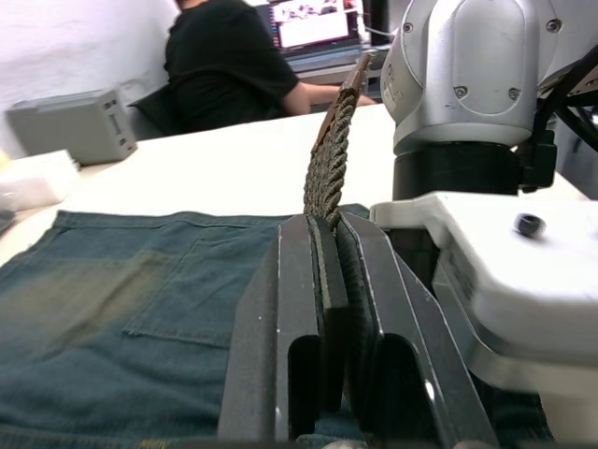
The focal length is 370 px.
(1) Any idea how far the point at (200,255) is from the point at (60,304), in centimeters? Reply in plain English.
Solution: distance from the point at (200,255) to the point at (60,304) is roughly 13.3 cm
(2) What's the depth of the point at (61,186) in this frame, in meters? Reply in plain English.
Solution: The camera sees the point at (61,186) at a depth of 0.571 m.
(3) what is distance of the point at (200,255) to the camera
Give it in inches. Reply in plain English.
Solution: Measured from the camera, the point at (200,255) is 14.3 in away.
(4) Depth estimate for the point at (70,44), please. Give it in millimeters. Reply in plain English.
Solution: Measured from the camera, the point at (70,44) is 818 mm away.
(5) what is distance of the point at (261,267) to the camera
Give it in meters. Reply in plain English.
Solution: The range from the camera to the point at (261,267) is 0.072 m.
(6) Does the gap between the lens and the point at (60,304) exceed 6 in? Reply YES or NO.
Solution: YES
